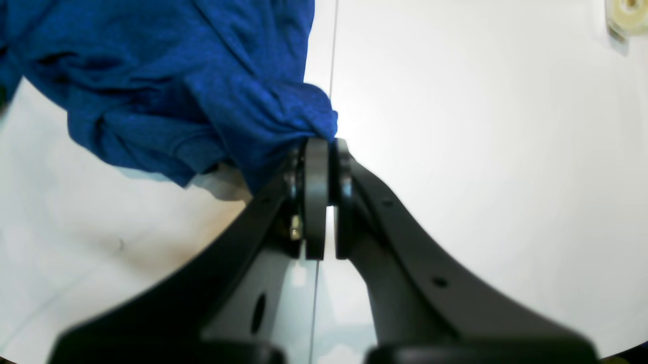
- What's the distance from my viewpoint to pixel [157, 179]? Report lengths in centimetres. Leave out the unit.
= 20
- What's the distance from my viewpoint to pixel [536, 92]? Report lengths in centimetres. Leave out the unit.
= 25
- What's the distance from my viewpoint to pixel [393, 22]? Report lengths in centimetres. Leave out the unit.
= 23
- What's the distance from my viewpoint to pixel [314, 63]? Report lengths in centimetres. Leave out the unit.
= 22
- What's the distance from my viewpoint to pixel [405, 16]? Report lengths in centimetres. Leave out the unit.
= 23
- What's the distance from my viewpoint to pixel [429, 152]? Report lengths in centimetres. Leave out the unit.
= 23
